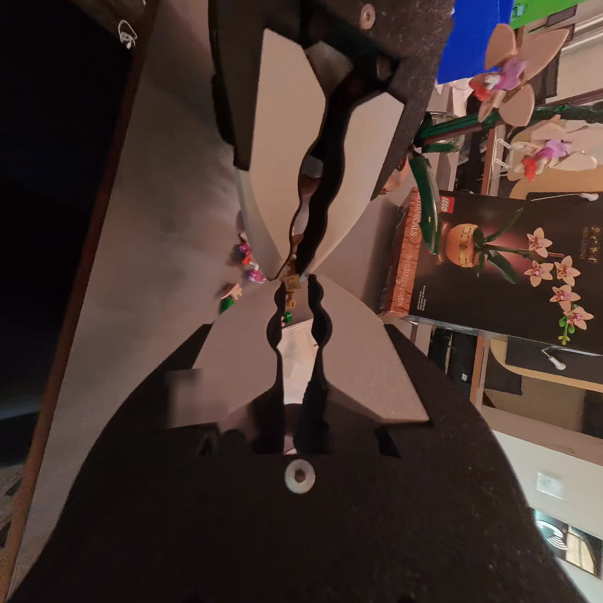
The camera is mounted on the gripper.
point (154,234) range from camera: 15 centimetres
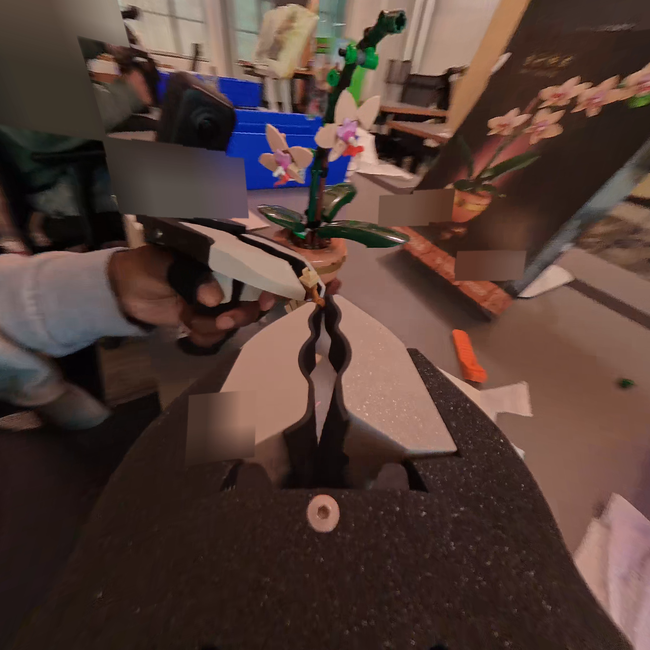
point (91,272) range from camera: 20 centimetres
